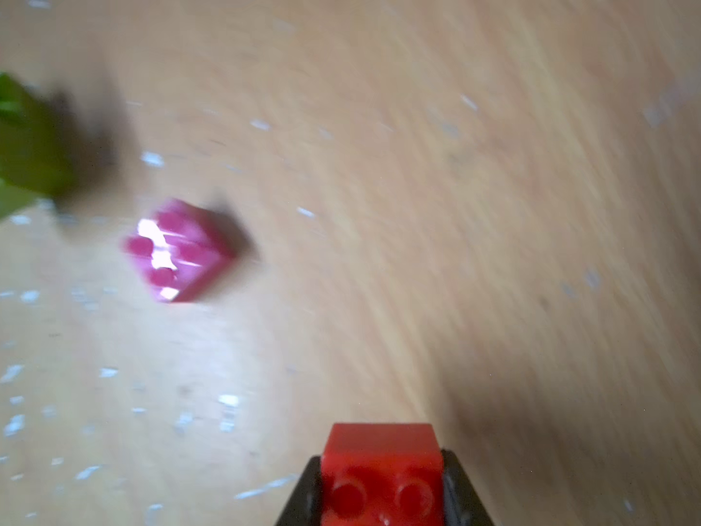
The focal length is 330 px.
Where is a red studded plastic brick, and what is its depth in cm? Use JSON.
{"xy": [380, 462], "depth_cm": 7.5}
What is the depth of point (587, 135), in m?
0.145
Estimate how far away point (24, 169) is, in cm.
14.4
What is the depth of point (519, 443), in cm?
14.3
